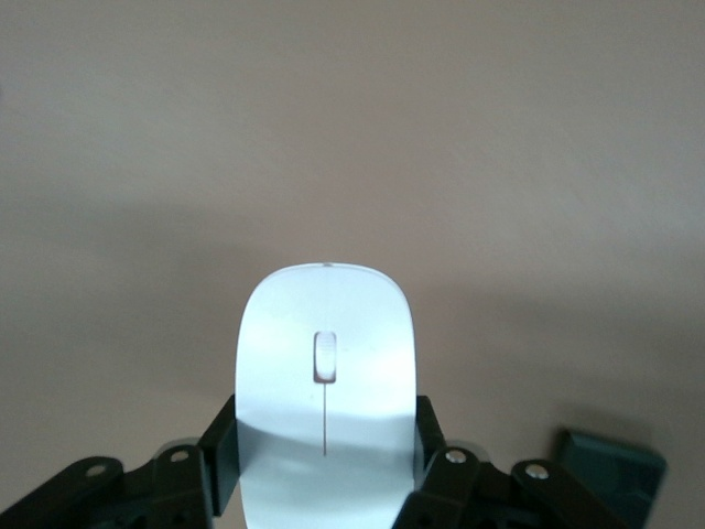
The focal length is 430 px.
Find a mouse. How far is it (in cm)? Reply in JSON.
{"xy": [326, 358], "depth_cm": 13.0}
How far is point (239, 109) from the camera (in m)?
0.291
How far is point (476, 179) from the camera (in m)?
0.292
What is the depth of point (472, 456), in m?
0.115
